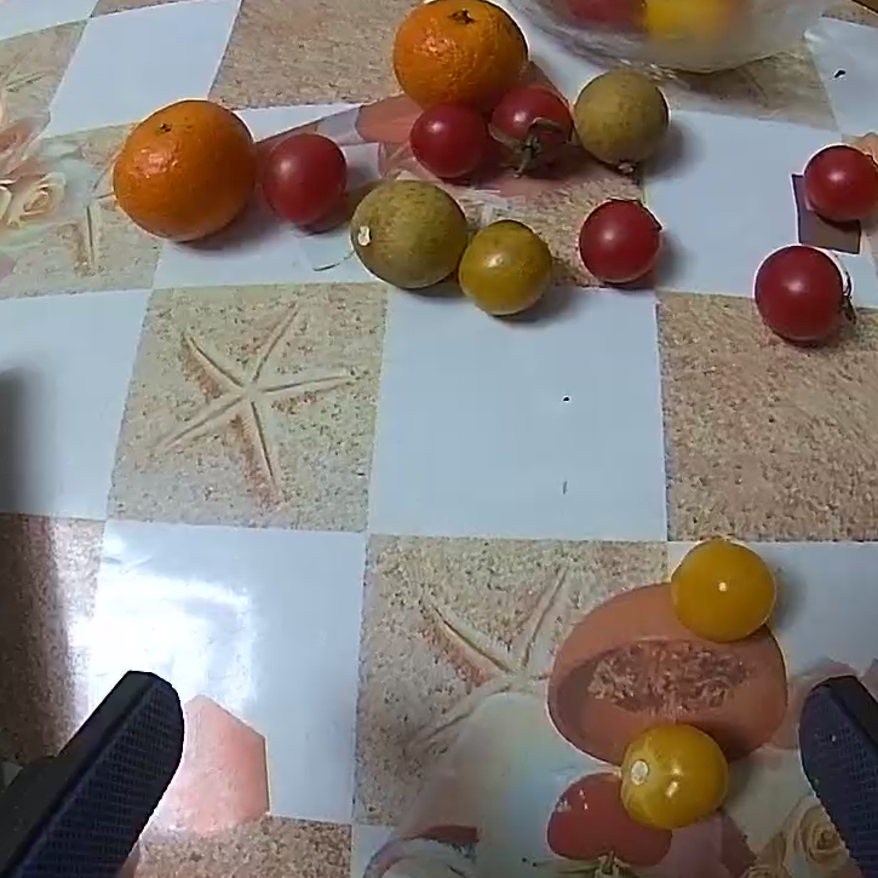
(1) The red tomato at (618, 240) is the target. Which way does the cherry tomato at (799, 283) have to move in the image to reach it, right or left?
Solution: left
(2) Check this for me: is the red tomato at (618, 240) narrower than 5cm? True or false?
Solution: true
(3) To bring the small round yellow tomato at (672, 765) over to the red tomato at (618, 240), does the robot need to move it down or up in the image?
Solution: up
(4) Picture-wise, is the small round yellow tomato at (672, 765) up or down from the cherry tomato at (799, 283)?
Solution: down
